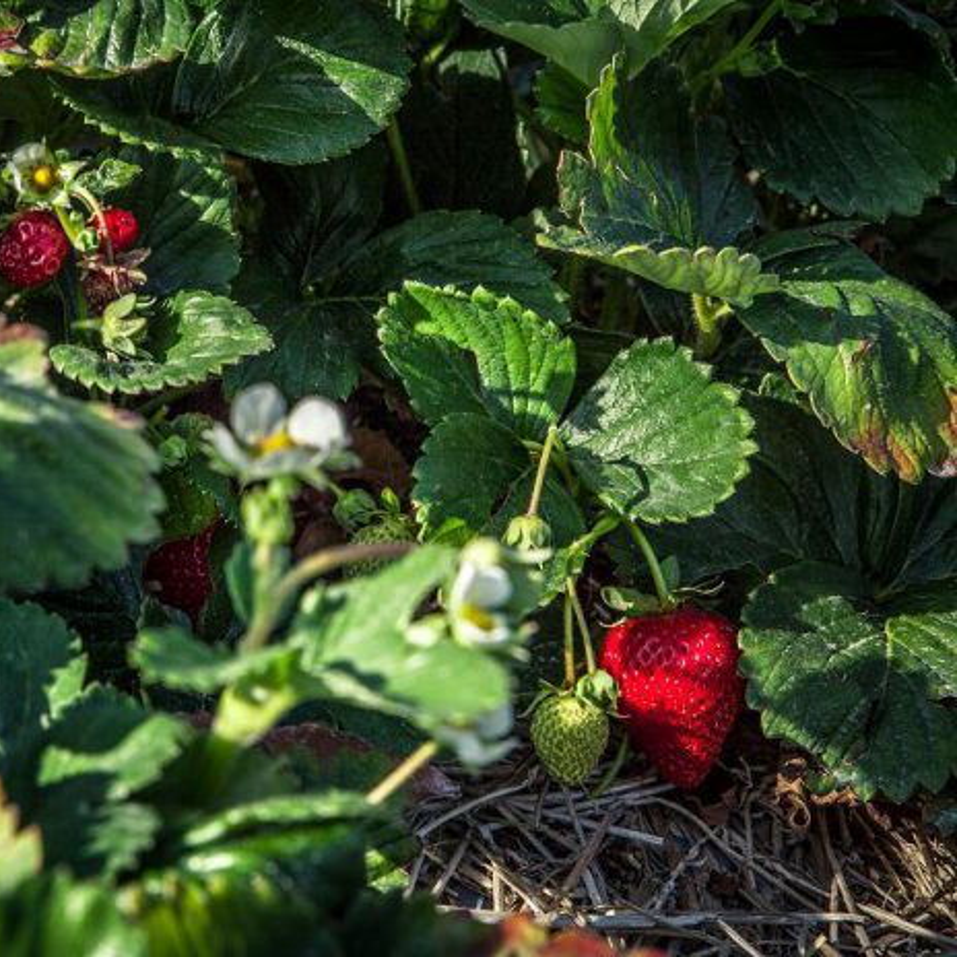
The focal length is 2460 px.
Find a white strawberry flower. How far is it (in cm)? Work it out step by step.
Position in the image: (279, 434)
Endpoints: (209, 438), (347, 432)
Apparent span = √((347 - 209)² + (438 - 432)²) = 138 px
True span ≈ 2.5 cm
Depth = focal length × true span / apparent span = 2460 × 2.5 / 138 = 44.6 cm
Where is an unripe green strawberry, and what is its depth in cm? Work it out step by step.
Position in the image: (568, 737)
Endpoints: (562, 691), (576, 784)
Apparent span = √((576 - 562)² + (784 - 691)²) = 94 px
True span ≈ 2.3 cm
Depth = focal length × true span / apparent span = 2460 × 2.3 / 94 = 60.2 cm
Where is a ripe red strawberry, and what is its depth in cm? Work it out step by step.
Position in the image: (677, 687)
Endpoints: (665, 613), (691, 786)
Apparent span = √((691 - 665)² + (786 - 613)²) = 175 px
True span ≈ 4.4 cm
Depth = focal length × true span / apparent span = 2460 × 4.4 / 175 = 61.9 cm
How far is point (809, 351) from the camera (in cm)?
62.1
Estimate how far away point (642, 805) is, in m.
0.647
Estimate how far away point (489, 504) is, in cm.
60.7
